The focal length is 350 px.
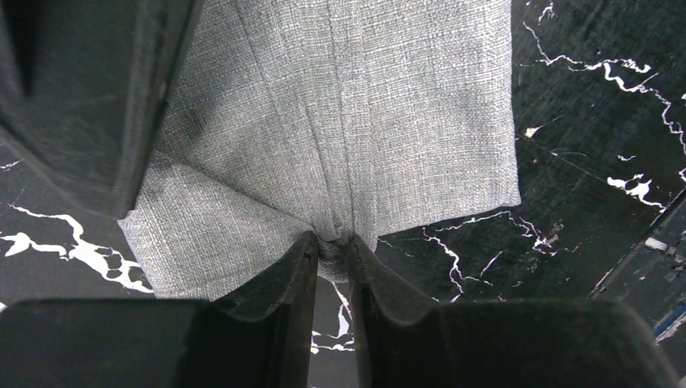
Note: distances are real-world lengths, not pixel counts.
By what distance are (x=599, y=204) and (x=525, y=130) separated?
64mm

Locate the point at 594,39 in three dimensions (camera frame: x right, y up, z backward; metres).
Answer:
(0.101, 0.062, -0.136)

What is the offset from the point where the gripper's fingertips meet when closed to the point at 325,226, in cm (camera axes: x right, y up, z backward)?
(-0.2, 0.5, -0.3)

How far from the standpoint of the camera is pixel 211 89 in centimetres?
12.3

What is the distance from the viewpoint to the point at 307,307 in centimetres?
12.1

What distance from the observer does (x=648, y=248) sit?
190 mm

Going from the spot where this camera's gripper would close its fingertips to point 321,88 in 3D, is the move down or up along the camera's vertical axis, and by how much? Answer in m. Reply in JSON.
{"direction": "up", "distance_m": 0.057}

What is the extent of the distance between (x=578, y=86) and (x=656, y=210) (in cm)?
9.1

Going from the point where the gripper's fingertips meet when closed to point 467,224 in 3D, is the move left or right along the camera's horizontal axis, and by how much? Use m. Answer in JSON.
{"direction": "right", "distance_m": 0.064}

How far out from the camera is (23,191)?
131 mm

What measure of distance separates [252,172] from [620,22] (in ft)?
0.510

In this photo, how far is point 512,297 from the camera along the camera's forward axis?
0.191 metres

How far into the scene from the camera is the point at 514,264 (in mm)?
181

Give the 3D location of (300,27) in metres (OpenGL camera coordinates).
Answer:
(-0.012, 0.057, -0.117)

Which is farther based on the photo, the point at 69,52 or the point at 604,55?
the point at 604,55

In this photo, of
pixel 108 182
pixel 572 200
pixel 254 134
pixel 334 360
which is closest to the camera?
pixel 108 182

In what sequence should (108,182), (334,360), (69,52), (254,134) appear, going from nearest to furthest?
1. (69,52)
2. (108,182)
3. (254,134)
4. (334,360)

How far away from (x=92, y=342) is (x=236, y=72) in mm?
108

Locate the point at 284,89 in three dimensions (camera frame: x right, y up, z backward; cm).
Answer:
(-1.9, 3.9, -12.6)

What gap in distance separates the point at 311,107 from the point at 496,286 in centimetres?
13.6

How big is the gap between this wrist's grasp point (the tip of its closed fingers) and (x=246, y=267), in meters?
0.041

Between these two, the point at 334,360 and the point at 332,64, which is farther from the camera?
the point at 334,360

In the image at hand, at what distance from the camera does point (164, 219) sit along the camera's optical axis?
0.456 ft

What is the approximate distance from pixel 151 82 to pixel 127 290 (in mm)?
124

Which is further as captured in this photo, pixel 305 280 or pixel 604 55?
pixel 604 55

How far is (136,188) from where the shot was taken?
0.089m

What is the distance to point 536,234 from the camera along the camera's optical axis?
17.4cm
